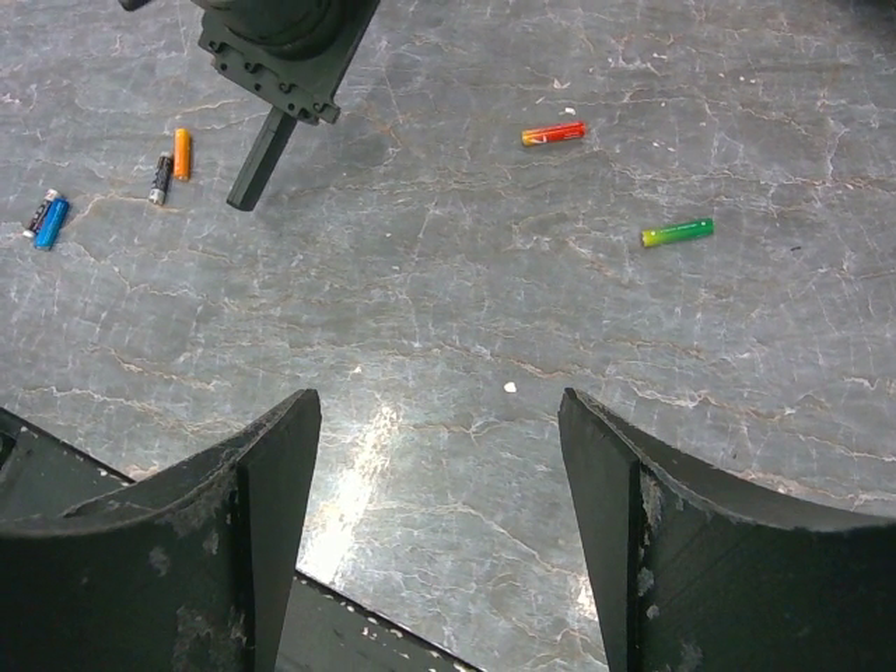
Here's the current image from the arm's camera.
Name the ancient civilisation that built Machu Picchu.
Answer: The Inca
In the direction the fingers point, how far is the orange battery at (181, 151) ahead of the jaws?
Answer: approximately 30.1 cm
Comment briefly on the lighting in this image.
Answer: Bright, with a glare spot on the surface
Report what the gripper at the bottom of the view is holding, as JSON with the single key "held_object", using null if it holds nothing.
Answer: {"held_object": null}
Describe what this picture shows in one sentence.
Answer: A robot gripper's two dark jaws are open above a grey, marble-patterned surface with several small coloured batteries scattered on it, and another dark mechanical part reaches in from the top.
How much farther forward along the gripper's pointing direction is the red battery at (553, 133) than the fingertips?
Answer: approximately 26.2 cm
how much further forward from the gripper tips to the green battery at (678, 231)
Answer: approximately 18.3 cm
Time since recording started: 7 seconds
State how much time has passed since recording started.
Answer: 7 seconds have passed since recording started.
Along the approach direction, how far is the blue battery at (49, 220) past the fingertips?
Answer: approximately 26.1 cm
